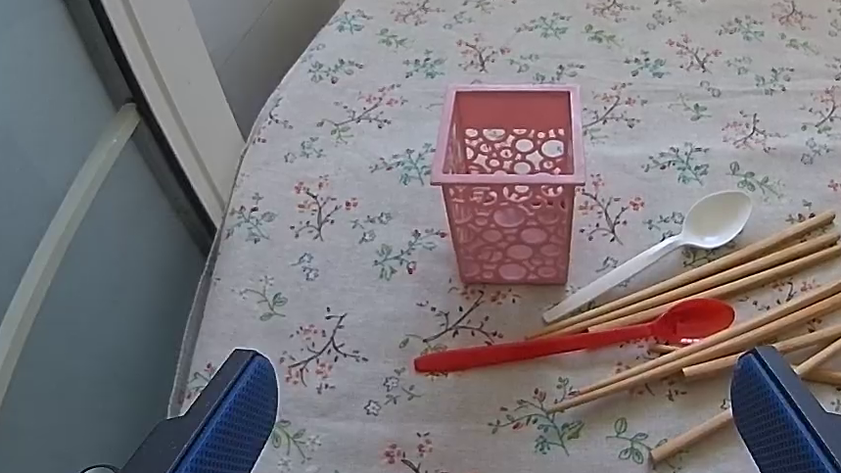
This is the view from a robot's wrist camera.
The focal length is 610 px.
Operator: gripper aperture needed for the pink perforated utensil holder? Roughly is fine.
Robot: Something like 0.07 metres.
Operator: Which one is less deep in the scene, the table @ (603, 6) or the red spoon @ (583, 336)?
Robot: The closer one is the red spoon.
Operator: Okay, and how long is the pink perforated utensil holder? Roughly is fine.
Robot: Roughly 0.12 metres.
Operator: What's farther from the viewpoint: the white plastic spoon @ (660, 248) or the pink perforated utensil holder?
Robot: It would be the white plastic spoon.
